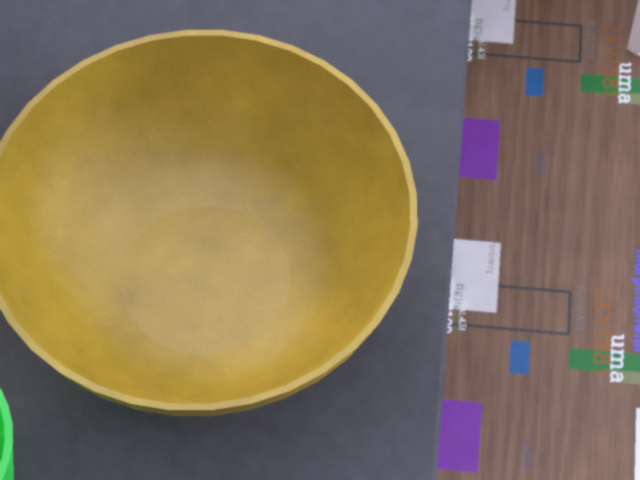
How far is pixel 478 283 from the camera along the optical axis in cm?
181.9

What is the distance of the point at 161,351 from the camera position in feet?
2.872

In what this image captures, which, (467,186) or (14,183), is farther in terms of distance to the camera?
(467,186)

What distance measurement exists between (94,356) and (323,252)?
115 mm

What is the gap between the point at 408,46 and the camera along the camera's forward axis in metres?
0.961

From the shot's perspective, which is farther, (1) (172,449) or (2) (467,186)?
(2) (467,186)

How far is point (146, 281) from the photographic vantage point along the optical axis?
893 mm

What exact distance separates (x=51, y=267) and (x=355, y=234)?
0.136m

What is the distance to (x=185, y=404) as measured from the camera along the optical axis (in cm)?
79.5

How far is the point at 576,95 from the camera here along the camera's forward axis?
1.920 m

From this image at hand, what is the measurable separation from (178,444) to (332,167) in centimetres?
14.4

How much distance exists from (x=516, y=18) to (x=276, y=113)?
1097 millimetres

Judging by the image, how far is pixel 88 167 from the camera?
0.898 m

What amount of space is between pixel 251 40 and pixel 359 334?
0.507ft

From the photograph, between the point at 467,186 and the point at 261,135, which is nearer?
the point at 261,135

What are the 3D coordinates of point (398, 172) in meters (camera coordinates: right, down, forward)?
(0.034, -0.029, 0.855)

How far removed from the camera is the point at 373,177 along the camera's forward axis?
2.872 ft

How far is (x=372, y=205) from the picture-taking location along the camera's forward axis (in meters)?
0.876

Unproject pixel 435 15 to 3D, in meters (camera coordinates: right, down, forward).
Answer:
(0.057, -0.111, 0.970)

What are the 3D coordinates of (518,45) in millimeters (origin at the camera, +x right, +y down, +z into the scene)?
(197, -193, 1949)

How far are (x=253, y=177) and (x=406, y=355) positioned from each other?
11.2 cm
